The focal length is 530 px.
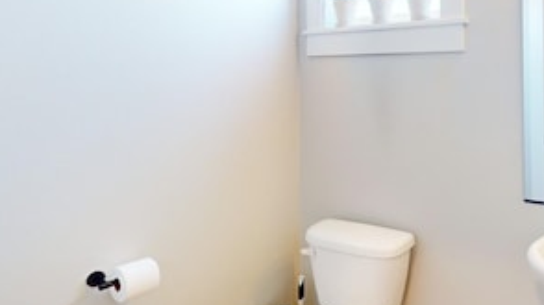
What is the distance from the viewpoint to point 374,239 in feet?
6.52

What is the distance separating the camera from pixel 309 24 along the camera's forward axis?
7.77 ft

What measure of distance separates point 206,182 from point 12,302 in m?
0.74

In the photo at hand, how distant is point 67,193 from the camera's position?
167cm

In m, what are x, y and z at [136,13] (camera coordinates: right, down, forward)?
(-0.42, -0.44, 1.83)

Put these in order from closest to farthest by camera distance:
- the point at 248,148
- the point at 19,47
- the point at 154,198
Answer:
the point at 19,47, the point at 154,198, the point at 248,148

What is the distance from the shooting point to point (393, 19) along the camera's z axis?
214 centimetres

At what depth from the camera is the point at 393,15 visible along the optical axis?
2.15m

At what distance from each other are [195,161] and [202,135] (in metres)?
0.10

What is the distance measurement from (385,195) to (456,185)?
0.31m

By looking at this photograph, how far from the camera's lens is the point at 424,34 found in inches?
77.8

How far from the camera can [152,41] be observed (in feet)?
6.12

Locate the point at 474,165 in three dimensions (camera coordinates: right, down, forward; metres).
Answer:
(0.75, 0.05, 1.87)

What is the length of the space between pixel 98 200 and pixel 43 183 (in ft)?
0.57

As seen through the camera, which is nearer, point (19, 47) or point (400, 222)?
point (19, 47)

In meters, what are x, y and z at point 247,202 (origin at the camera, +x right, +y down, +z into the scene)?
(-0.09, 0.21, 2.21)

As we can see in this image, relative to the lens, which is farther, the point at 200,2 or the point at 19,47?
the point at 200,2

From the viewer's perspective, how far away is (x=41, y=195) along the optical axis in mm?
1614

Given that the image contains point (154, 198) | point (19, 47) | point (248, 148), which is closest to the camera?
point (19, 47)

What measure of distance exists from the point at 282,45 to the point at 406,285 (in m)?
1.15

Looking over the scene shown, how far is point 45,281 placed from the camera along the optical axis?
1.62 m

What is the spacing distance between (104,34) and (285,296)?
135 cm

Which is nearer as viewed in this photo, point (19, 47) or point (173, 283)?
point (19, 47)
